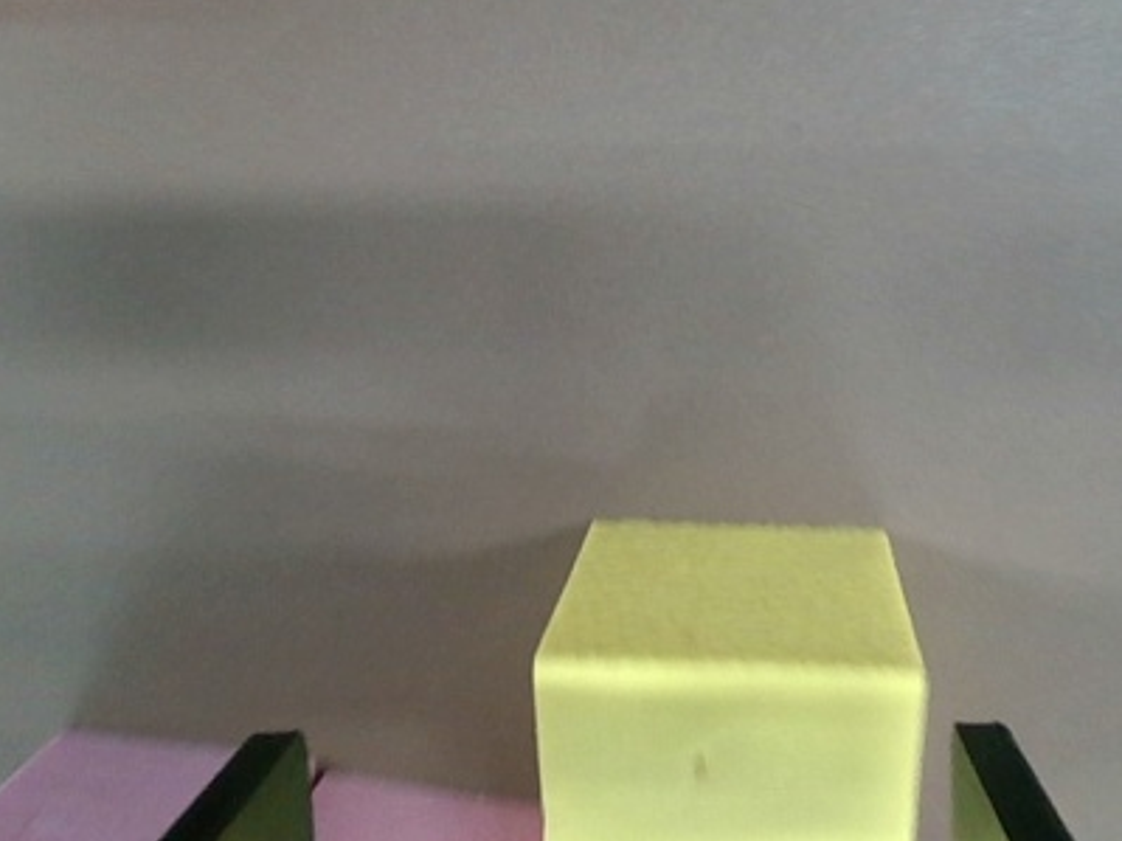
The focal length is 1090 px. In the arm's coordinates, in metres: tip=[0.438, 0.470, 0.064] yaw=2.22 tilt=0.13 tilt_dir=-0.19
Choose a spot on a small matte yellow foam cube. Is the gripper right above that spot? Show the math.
Small matte yellow foam cube: at (732, 690)
Going straight down, the gripper lands at: (633, 743)
Offset right in the picture: about 0.015 m
Offset up in the picture: about 0.009 m
Picture right, in the arm's axes = (cos(yaw), sin(yaw)) = (cos(2.22), sin(2.22)) = (-0.605, 0.797)
Picture up, in the arm's axes = (-sin(yaw), cos(yaw)) = (-0.797, -0.605)
Move = offset right * picture right + offset up * picture up = 0.015 * (-0.605, 0.797) + 0.009 * (-0.797, -0.605) = (-0.016, 0.007) m
New position = tip + move = (0.438, 0.470) + (-0.016, 0.007) = (0.422, 0.477) m
Distance to move = sqrt((-0.016)^2 + 0.007^2) = 0.017 m
Lined up (within 0.02 m)? 0.017 < 0.02, so yes
